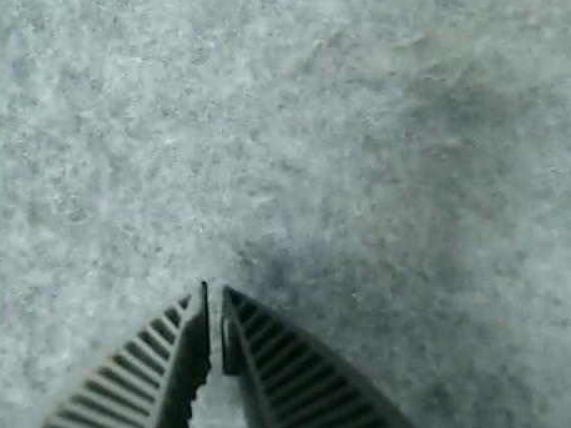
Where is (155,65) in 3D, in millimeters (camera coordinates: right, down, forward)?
(-38, -43, 165)

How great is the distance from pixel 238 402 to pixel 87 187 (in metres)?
0.072

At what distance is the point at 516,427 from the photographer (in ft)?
0.446

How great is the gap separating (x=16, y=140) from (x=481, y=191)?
5.13 inches

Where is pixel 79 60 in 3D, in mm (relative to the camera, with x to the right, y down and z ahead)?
(-61, -45, 167)

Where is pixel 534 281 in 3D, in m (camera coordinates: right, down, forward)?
(0.063, 0.017, 0.144)

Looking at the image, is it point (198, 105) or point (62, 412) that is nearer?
point (62, 412)

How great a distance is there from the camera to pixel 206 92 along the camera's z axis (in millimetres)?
162

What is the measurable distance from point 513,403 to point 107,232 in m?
0.113

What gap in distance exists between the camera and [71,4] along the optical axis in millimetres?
172

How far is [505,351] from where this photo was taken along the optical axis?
0.460 feet

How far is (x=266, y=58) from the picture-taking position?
16.4cm

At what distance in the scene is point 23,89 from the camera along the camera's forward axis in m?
0.165

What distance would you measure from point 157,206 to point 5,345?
2.14 inches

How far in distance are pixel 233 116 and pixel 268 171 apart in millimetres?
19

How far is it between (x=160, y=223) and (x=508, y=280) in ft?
0.303

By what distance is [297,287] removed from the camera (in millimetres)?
147

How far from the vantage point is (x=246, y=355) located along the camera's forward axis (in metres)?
0.107

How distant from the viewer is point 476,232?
148mm

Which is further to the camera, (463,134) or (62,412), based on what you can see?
(463,134)

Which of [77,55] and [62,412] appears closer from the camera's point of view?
[62,412]
